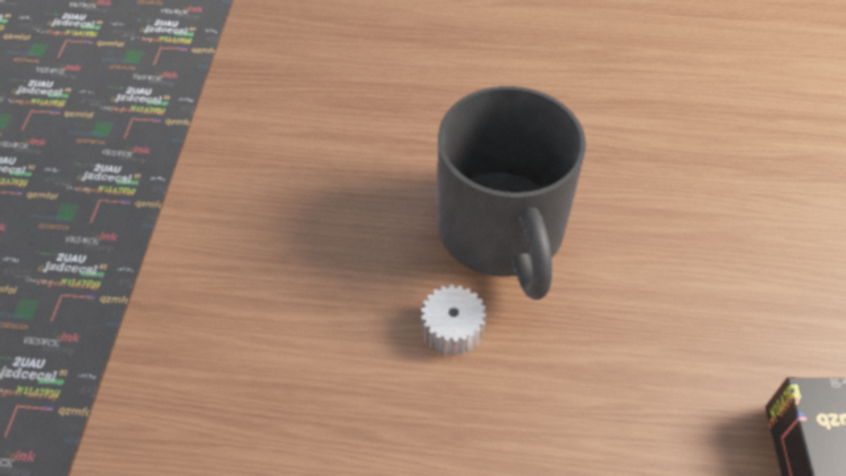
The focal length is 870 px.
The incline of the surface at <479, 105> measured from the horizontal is 90 deg.
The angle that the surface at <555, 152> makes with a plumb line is 1 deg.
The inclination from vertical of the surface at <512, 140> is 1 deg.
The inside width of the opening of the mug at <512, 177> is 7 centimeters.
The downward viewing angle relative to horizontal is 55 deg.
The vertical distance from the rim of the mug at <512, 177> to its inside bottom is 7 centimeters.
